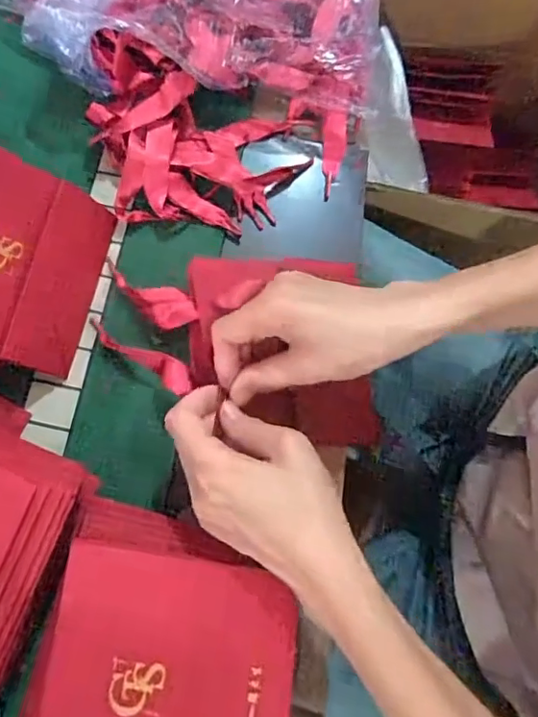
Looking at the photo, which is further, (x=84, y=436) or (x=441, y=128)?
(x=441, y=128)

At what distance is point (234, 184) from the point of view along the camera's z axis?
43.2cm

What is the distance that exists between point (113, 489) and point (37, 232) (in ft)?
0.643

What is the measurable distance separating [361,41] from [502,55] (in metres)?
0.481

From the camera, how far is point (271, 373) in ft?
1.165

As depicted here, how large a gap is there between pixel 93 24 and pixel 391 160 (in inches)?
19.17

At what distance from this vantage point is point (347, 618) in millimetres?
304

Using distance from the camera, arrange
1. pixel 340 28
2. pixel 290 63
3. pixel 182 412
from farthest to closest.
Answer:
pixel 290 63, pixel 340 28, pixel 182 412

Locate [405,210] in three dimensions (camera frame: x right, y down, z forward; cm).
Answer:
(14.4, -16.6, 58.4)

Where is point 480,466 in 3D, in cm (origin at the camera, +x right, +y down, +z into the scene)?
(15.9, 7.6, 46.9)

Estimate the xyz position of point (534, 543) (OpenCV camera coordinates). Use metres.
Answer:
(0.166, 0.111, 0.403)

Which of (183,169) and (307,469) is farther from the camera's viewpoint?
(183,169)

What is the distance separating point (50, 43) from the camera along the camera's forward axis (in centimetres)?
38.4

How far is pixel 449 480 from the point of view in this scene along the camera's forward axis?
0.535 metres

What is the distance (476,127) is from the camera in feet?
2.526

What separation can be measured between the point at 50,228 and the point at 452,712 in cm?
36.6

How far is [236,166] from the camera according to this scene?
1.417ft

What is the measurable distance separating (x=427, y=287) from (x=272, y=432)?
0.135 meters

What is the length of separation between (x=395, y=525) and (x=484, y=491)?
0.349 ft

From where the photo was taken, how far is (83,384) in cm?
41.5

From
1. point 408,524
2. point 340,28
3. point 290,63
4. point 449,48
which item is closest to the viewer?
point 340,28

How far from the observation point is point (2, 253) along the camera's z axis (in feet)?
1.152

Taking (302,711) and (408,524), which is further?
(408,524)
